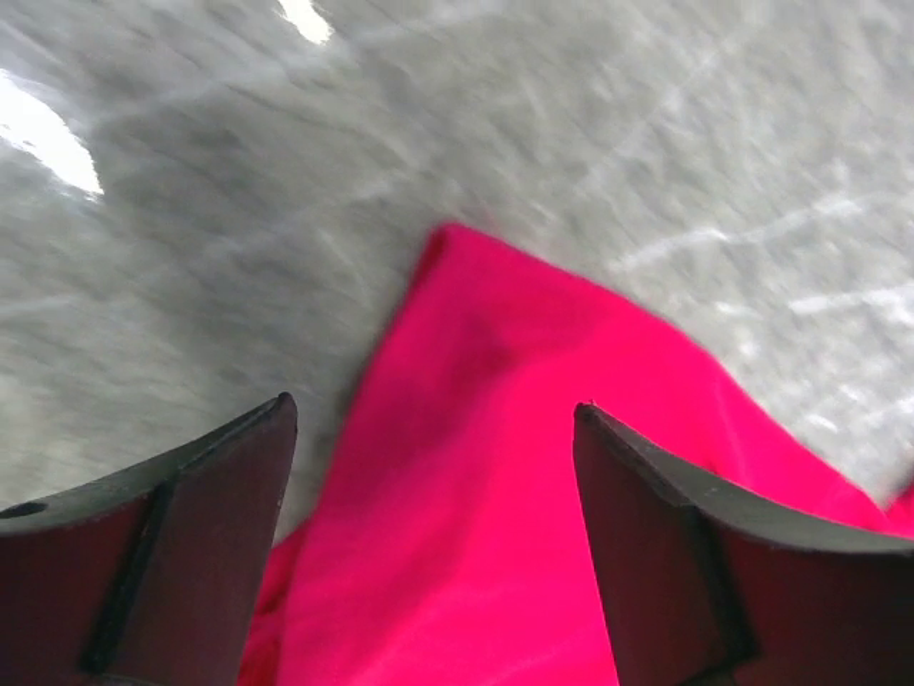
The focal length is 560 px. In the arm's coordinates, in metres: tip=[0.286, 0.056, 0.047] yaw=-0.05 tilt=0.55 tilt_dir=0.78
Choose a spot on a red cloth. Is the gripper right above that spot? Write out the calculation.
Red cloth: pixel (439, 570)
Where the gripper would land: (394, 354)
Gap right in the image ~ 0.012 m
Gap up in the image ~ -0.096 m
Image right, in the arm's axes = (cos(yaw), sin(yaw)) = (cos(-0.05), sin(-0.05)) = (0.999, -0.050)
Image up, in the arm's axes = (-sin(yaw), cos(yaw)) = (0.050, 0.999)
Move = gap right * image right + gap up * image up = 0.012 * (0.999, -0.050) + (-0.096) * (0.050, 0.999) = (0.007, -0.097) m
Target = tip + move = (0.286, 0.056) + (0.007, -0.097) = (0.293, -0.041) m
Distance to move = sqrt(0.007**2 + (-0.097)**2) = 0.097 m
Lined up (within 0.02 m)? 0.097 >= 0.02, so no
